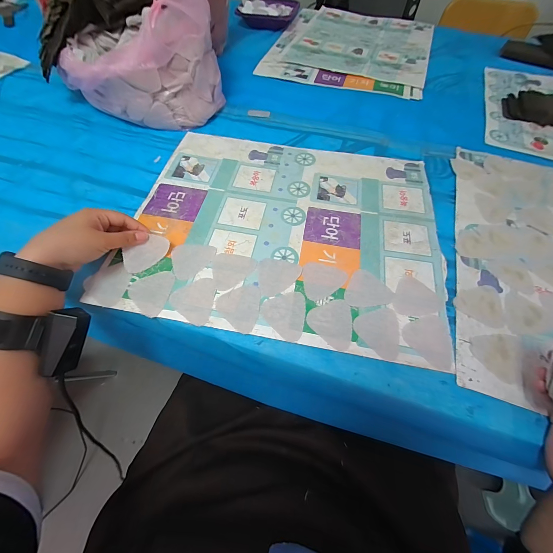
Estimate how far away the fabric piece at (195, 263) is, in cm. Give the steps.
Opposite edges: (171, 253), (215, 253)
True size ≈ 6.3 cm
Apparent size = 215 - 171 = 44 px
Focal length ≈ 260 px
Depth = focal length * true size / apparent size = 260 * 6.3 / 44 = 37.2 cm
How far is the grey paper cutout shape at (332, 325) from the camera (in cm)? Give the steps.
Opposite edges: (338, 299), (338, 351)
True size ≈ 6.5 cm
Apparent size = 351 - 299 = 52 px
Depth = focal length * true size / apparent size = 260 * 6.5 / 52 = 32.5 cm
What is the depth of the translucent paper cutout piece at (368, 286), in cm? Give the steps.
Opposite edges: (344, 294), (393, 294)
True size ≈ 6.7 cm
Apparent size = 393 - 344 = 49 px
Depth = focal length * true size / apparent size = 260 * 6.7 / 49 = 35.6 cm
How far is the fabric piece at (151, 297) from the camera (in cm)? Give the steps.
Opposite edges: (128, 290), (171, 290)
True size ≈ 5.7 cm
Apparent size = 171 - 128 = 43 px
Depth = focal length * true size / apparent size = 260 * 5.7 / 43 = 34.5 cm
